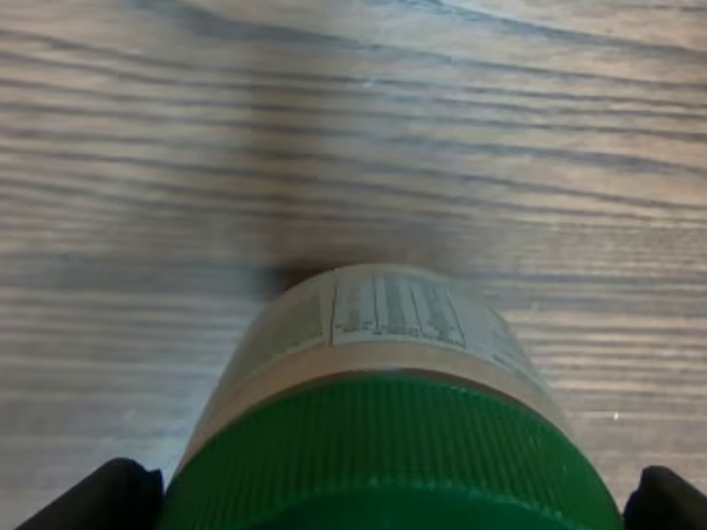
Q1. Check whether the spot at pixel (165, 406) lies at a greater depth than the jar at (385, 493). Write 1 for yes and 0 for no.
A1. 1

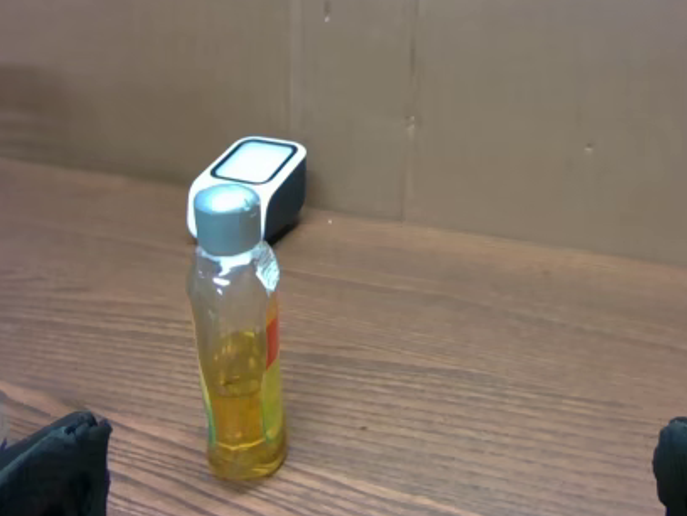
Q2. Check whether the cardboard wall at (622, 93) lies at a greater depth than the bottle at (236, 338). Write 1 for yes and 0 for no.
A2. 1

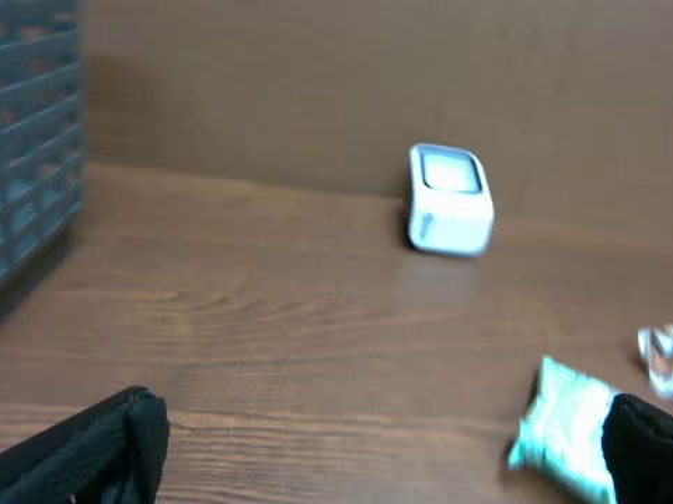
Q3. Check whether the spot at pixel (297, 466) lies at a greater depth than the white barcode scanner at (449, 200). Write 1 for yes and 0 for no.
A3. 0

